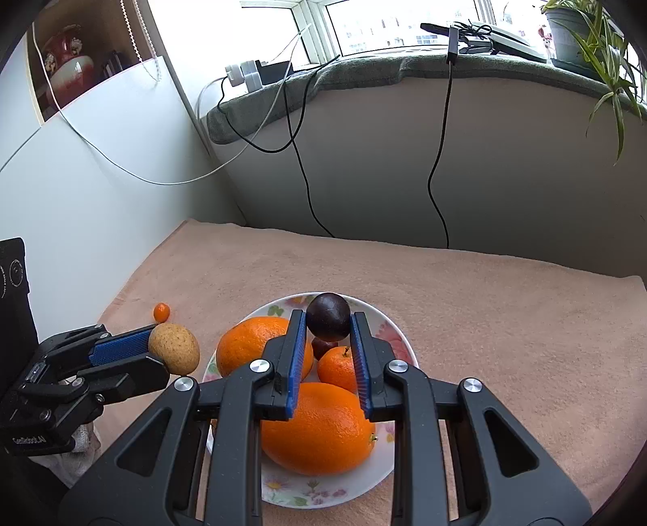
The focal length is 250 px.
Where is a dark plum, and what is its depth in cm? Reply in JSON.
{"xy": [328, 322], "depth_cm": 11.5}
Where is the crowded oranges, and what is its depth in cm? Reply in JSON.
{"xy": [318, 429], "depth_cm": 10.8}
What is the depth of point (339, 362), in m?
0.163
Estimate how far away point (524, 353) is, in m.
0.144
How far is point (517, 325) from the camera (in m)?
0.163
